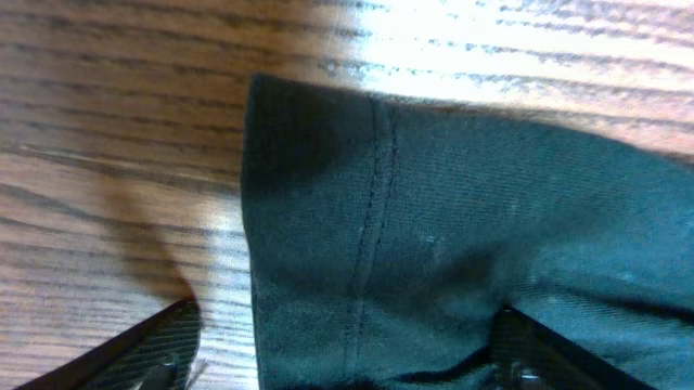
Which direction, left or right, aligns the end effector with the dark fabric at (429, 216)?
Right
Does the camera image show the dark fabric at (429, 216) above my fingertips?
Yes
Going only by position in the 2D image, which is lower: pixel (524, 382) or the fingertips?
Pixel (524, 382)
